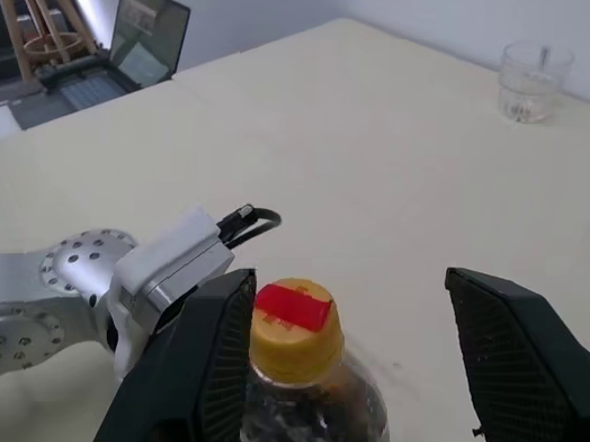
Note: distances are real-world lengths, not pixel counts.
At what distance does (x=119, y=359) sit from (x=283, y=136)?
0.38m

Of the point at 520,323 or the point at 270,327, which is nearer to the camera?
the point at 520,323

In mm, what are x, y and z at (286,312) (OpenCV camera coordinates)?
(-2, 28, 136)

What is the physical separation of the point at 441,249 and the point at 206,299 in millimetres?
366

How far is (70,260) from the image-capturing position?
264mm

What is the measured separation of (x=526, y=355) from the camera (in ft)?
0.21

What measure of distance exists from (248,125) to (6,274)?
1.257ft

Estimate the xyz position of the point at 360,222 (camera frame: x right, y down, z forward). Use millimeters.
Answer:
(67, 1, 443)

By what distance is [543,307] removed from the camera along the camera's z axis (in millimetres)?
73

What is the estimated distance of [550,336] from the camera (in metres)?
0.07

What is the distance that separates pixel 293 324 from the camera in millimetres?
133

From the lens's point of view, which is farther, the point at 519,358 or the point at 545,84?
the point at 545,84

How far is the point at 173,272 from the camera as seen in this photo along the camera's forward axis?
203mm

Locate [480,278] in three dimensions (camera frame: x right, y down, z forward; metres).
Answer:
(0.037, 0.012, 0.087)

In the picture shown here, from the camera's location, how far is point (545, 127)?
21.58 inches

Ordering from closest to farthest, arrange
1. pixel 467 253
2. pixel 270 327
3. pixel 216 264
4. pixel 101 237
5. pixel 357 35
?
pixel 270 327 < pixel 216 264 < pixel 101 237 < pixel 467 253 < pixel 357 35

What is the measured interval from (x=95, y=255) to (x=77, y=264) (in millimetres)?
11

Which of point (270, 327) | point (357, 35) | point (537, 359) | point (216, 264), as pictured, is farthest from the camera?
point (357, 35)

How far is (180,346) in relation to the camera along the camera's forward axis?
0.07 meters

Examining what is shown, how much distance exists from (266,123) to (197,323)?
1.774 feet

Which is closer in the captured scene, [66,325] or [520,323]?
[520,323]

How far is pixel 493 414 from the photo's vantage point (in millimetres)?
76
